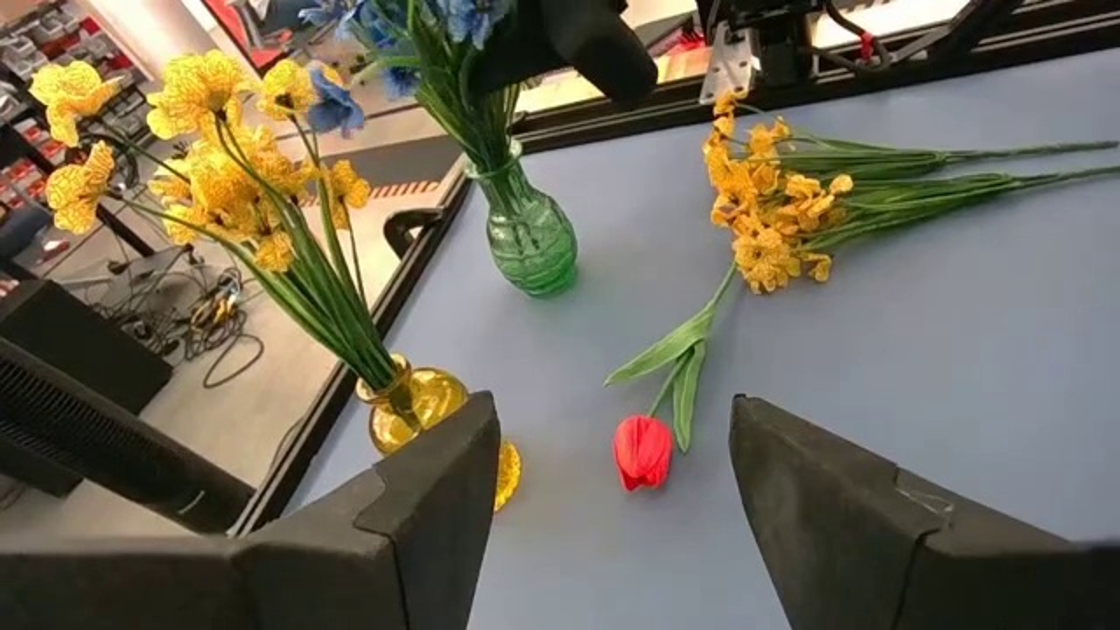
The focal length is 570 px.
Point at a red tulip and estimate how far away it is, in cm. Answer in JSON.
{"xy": [643, 436], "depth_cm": 34.1}
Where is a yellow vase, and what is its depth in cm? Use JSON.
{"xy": [422, 396], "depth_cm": 32.7}
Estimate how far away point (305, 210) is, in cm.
25.4
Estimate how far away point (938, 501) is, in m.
0.065
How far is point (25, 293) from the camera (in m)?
2.039
